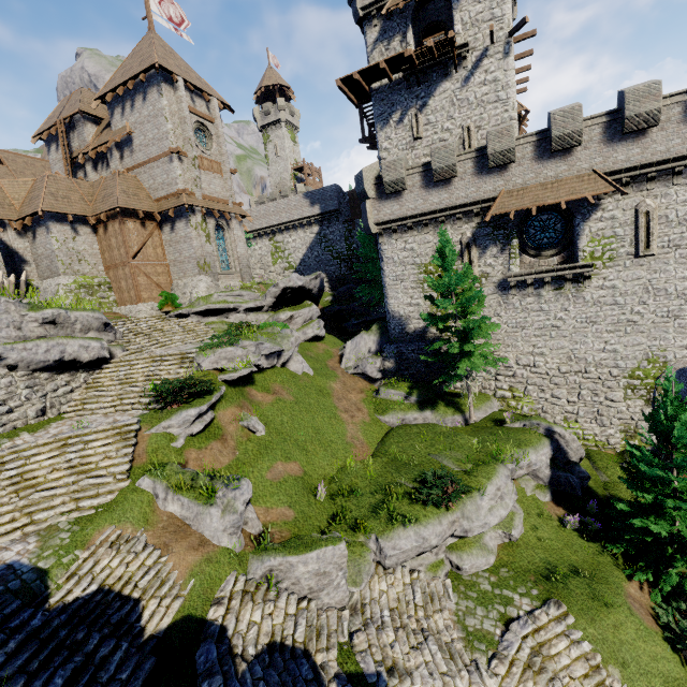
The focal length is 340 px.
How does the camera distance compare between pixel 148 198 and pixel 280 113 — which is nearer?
pixel 148 198

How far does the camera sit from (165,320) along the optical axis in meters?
23.4

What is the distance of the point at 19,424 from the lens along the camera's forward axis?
44.9 feet

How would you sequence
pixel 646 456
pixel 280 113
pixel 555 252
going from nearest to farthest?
1. pixel 646 456
2. pixel 555 252
3. pixel 280 113

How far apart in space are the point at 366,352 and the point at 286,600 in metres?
16.4

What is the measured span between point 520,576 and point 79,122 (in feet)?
134

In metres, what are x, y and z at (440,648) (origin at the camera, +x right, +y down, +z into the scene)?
(2.98, 9.36, 10.53)

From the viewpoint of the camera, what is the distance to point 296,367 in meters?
21.8

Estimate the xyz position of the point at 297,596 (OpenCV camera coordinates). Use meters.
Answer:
(-1.43, 7.91, 10.74)

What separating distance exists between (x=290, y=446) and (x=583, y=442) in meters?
16.7

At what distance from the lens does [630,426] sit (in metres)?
19.0

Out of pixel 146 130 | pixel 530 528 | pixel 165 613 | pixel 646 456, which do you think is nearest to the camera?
pixel 165 613

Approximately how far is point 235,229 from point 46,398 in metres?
19.1

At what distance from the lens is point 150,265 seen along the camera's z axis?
25391 millimetres

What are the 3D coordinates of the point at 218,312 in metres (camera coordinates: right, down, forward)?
(-9.23, -2.26, 25.34)

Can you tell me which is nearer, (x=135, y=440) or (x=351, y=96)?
(x=135, y=440)

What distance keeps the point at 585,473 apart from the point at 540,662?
29.4ft

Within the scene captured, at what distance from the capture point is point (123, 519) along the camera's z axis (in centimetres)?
1034

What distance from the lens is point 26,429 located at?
13.6 m

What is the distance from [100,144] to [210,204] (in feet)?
31.2

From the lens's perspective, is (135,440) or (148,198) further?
(148,198)

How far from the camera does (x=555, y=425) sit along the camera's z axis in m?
17.2

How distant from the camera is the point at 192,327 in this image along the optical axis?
2383 centimetres
